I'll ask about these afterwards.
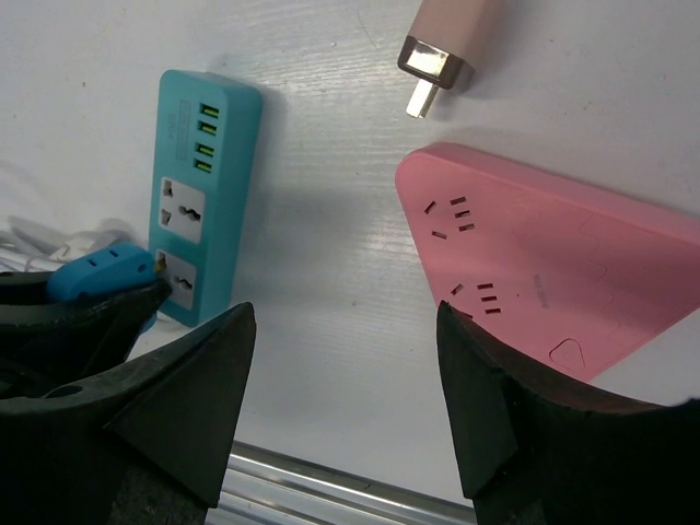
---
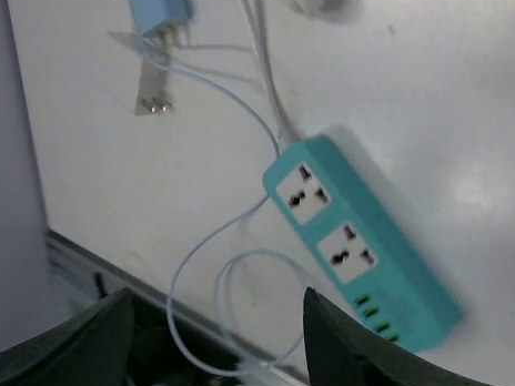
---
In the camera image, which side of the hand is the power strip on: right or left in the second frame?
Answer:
right
